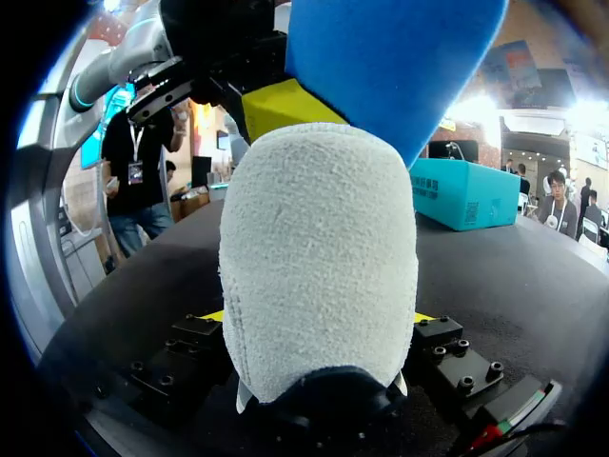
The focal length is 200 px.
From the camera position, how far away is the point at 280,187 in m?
0.044

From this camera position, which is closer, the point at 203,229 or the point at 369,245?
the point at 369,245

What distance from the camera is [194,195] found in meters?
1.639

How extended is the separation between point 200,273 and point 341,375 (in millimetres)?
239

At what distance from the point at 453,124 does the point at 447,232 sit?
20.885 feet

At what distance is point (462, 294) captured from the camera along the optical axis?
0.531ft

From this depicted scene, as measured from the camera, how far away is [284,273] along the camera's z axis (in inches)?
1.70

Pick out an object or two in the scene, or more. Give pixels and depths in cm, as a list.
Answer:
- white shoe [318,256]: 4.3 cm

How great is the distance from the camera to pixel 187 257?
0.856ft

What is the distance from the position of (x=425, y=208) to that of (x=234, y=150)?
1.822 meters

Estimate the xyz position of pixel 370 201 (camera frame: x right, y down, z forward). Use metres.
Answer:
(0.012, -0.008, 0.045)

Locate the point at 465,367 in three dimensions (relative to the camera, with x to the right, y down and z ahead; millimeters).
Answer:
(51, 46, 44)

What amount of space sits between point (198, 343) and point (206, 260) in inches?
8.79

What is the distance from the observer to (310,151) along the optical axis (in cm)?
4.3

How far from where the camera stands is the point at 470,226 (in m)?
0.332

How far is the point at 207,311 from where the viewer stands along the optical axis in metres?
0.156

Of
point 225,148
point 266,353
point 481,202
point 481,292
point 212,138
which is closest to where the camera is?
point 266,353

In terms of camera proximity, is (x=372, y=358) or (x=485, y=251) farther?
(x=485, y=251)
